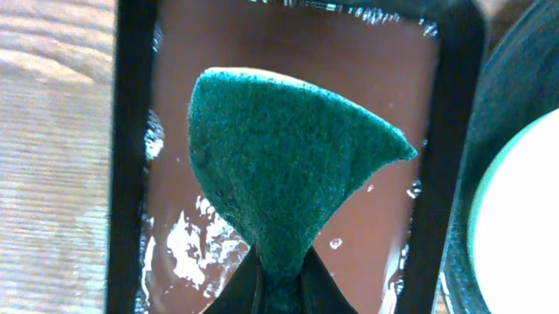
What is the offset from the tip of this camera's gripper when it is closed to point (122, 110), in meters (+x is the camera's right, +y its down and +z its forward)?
(-0.082, -0.058, 0.051)

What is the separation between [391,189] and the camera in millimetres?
188

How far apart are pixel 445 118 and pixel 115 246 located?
204mm

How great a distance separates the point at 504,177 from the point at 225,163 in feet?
0.669

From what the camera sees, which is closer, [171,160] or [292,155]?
[292,155]

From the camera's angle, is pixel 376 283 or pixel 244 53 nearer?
pixel 244 53

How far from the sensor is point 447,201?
16.1 cm

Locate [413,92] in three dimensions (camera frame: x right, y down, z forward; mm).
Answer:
(84, -42, 181)

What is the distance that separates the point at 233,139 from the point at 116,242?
0.404 feet

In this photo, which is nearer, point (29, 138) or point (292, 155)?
point (292, 155)

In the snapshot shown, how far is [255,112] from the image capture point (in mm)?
75

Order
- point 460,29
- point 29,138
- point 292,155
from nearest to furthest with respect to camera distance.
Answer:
point 292,155 < point 460,29 < point 29,138

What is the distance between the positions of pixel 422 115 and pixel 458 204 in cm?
6.8

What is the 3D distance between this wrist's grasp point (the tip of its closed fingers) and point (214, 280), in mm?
118

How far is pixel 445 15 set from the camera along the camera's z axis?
16.2 cm

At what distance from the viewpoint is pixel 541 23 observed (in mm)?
180

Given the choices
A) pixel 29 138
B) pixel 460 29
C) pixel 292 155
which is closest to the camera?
pixel 292 155

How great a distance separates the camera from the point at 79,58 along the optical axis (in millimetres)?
176

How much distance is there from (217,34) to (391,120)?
4.82 inches

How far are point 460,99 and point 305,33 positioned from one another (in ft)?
0.322

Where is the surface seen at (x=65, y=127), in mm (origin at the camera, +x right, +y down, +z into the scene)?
(-139, -19, 181)

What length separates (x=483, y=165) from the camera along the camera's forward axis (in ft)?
0.631

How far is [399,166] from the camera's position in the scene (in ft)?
0.611

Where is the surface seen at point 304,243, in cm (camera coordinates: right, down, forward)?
(0.6, 2.4, 7.8)

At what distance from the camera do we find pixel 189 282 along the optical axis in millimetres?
191

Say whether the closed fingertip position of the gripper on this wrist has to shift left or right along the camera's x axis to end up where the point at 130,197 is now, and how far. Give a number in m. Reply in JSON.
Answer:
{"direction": "left", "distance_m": 0.087}

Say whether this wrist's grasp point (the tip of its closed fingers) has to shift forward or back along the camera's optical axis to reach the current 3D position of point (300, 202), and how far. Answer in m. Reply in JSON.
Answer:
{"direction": "back", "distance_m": 0.018}
